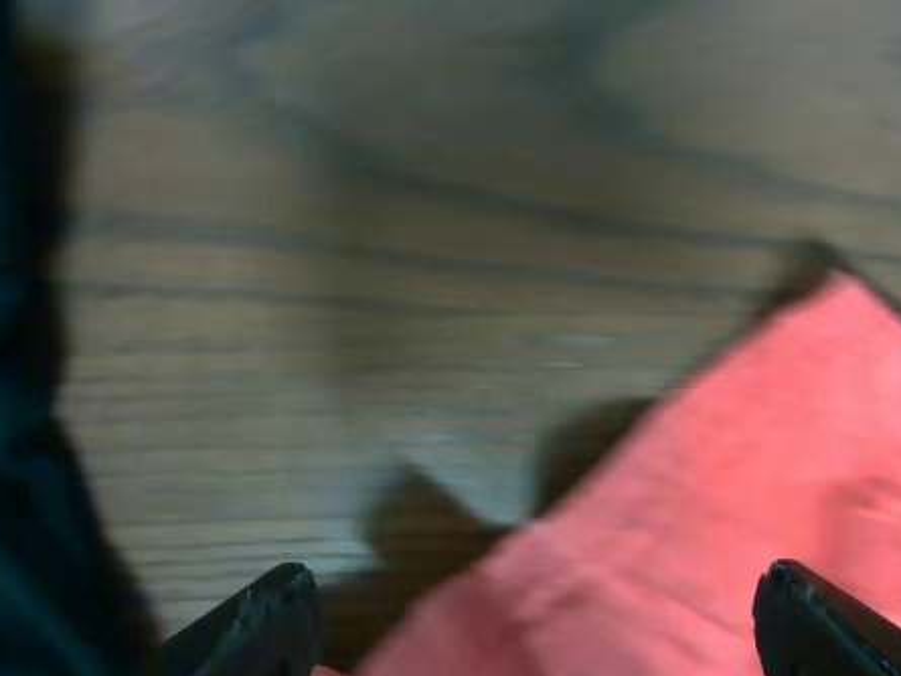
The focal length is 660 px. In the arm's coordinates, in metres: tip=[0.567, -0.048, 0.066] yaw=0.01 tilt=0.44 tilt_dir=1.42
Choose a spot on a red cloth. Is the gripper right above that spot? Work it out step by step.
Red cloth: pixel (839, 456)
Where the gripper would land: (513, 491)
Offset right in the picture ≈ 0.086 m
Offset up in the picture ≈ 0.009 m
Picture right, in the arm's axes = (cos(yaw), sin(yaw)) = (cos(0.01), sin(0.01)) = (1.000, 0.010)
Picture up, in the arm's axes = (-sin(yaw), cos(yaw)) = (-0.010, 1.000)
Move = offset right · picture right + offset up · picture up = 0.086 · (1.000, 0.010) + 0.009 · (-0.010, 1.000) = (0.086, 0.010) m
New position = tip + move = (0.567, -0.048) + (0.086, 0.010) = (0.653, -0.038) m
Distance to move = √(0.086² + 0.010²) = 0.087 m
Lined up (within 0.02 m)? 0.087 ≥ 0.02, so no
